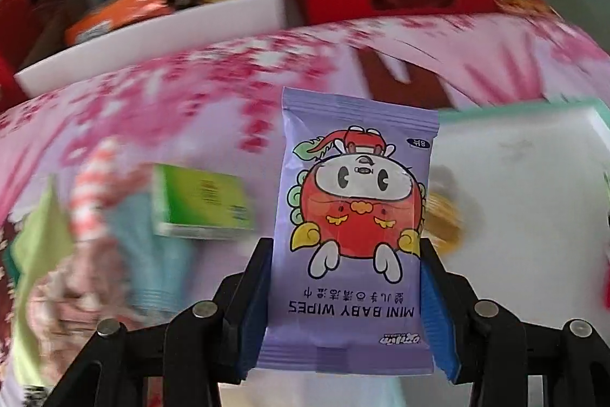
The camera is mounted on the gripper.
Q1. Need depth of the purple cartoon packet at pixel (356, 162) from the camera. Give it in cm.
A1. 11.2 cm

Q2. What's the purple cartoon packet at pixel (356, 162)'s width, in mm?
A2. 46 mm

